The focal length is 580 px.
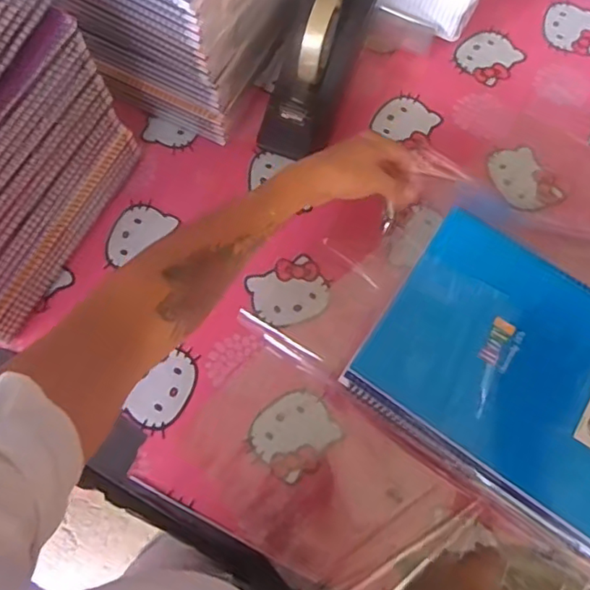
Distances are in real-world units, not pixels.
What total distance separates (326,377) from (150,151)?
0.324m

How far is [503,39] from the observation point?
72.4 cm

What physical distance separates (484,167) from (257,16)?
0.312 metres

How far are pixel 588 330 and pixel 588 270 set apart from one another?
2.26 inches

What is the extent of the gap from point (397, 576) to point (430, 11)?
59.7 centimetres

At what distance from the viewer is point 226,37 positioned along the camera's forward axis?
1.714 feet

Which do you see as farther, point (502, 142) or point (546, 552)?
point (502, 142)

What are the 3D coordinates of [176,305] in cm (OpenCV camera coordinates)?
(-8.9, 0.7, 43.4)

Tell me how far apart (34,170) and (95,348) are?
0.198 m

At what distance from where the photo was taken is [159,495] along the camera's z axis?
562 millimetres

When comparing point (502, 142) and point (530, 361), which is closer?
point (530, 361)

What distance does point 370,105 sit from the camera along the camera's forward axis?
2.249 feet

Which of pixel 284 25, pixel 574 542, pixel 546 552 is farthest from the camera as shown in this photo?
pixel 284 25

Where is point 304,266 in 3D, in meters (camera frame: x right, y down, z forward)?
(0.010, -0.033, 0.629)

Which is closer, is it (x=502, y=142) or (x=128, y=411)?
(x=128, y=411)

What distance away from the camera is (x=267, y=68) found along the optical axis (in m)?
0.671

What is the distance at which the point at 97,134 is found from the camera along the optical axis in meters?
0.551

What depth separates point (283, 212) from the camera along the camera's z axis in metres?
0.523

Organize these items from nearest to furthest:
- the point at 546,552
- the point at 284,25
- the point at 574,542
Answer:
1. the point at 574,542
2. the point at 546,552
3. the point at 284,25

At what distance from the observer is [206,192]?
652 millimetres

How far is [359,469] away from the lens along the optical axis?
580 mm

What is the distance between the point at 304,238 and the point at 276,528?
0.943 ft

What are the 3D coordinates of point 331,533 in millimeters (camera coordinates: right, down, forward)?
(32, 216, 566)
